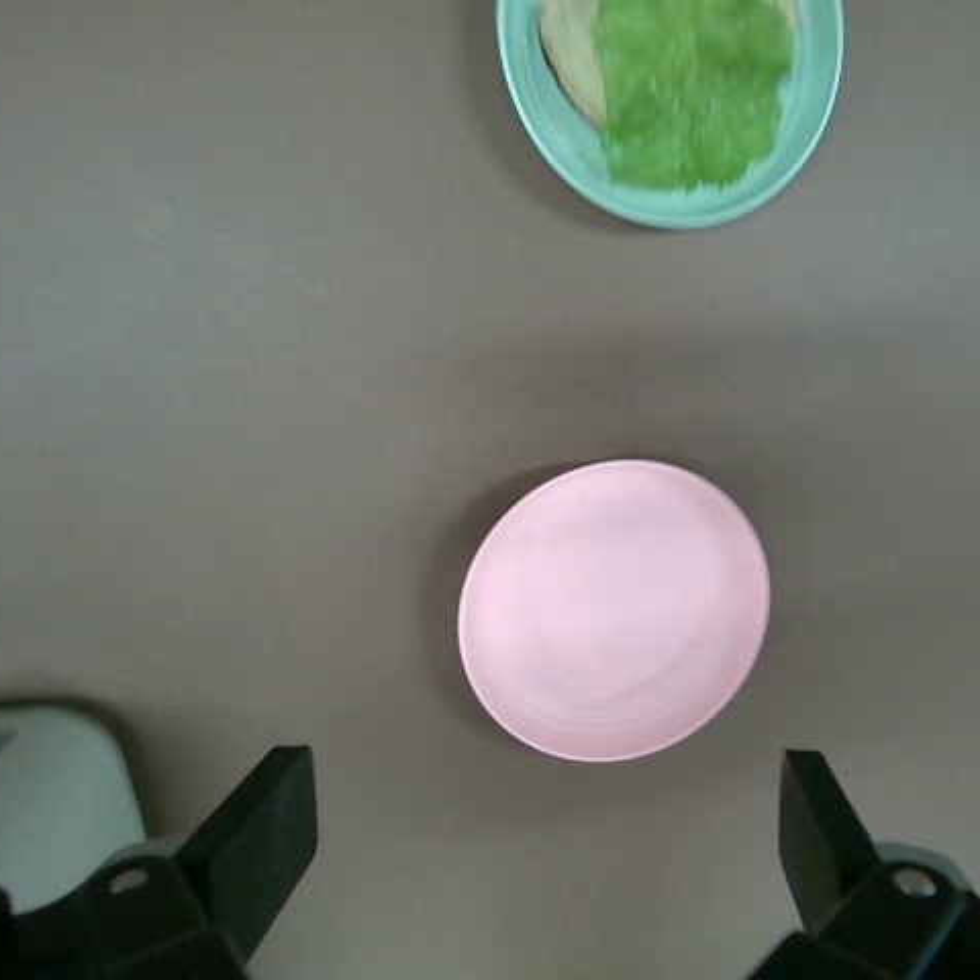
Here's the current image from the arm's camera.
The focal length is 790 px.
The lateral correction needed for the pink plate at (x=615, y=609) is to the right.
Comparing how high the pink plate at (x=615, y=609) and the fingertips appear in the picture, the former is higher.
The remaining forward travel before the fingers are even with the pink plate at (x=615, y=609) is 14in.
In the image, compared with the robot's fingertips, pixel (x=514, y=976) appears lower.
